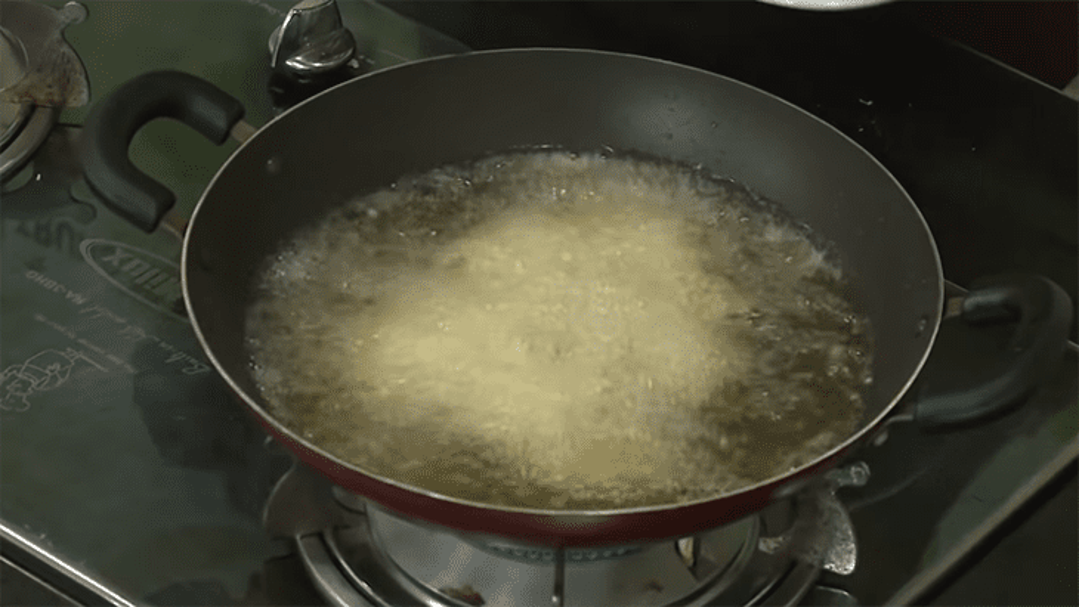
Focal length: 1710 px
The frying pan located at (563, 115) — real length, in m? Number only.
0.425

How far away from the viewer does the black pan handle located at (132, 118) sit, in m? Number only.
0.690

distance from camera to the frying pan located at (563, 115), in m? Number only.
0.775

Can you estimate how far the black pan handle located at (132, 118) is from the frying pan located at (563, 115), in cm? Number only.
19.5

